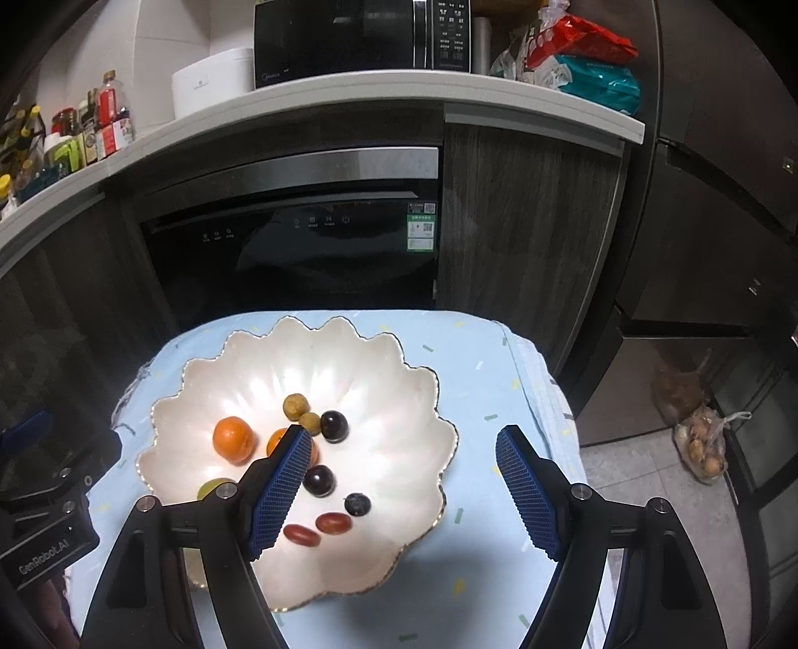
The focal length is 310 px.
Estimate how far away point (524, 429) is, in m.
0.288
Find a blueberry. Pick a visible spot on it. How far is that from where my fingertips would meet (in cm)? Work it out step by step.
Where the fingertips would meet: at (408, 430), depth ≈ 12.9 cm
Blueberry: at (333, 422), depth ≈ 26.9 cm
Ahead = object depth - fingertip depth = 26.9 - 12.9 = 14.0 cm
Right of the fingertips ≈ -6.6 cm
Down from the fingertips ≈ 3.3 cm
Straight-line distance = √(ahead² + right² + down²) = √(14.0² + (-6.6)² + 3.3²) = 15.8 cm
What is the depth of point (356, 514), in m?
0.220
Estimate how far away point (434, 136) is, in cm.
36.1
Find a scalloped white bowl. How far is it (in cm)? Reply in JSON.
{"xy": [397, 449], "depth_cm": 26.5}
